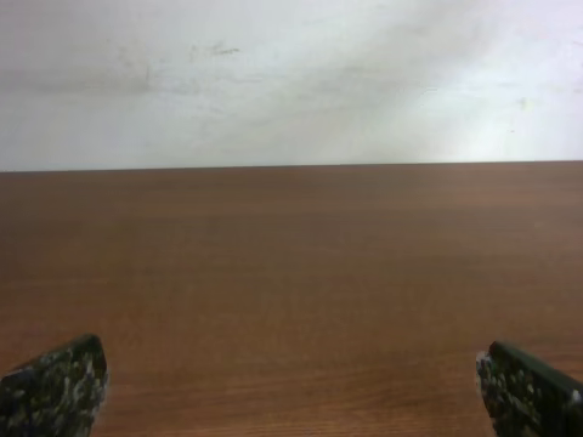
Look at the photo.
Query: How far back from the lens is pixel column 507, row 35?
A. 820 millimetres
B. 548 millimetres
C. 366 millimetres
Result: B
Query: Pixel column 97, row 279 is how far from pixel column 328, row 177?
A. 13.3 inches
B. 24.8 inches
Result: A
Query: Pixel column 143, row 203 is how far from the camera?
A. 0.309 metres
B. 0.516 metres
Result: B
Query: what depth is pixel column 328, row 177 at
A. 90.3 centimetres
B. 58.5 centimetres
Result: B
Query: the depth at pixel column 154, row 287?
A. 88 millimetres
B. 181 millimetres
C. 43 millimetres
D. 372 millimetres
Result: D
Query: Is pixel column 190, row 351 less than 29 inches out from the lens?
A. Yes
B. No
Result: A
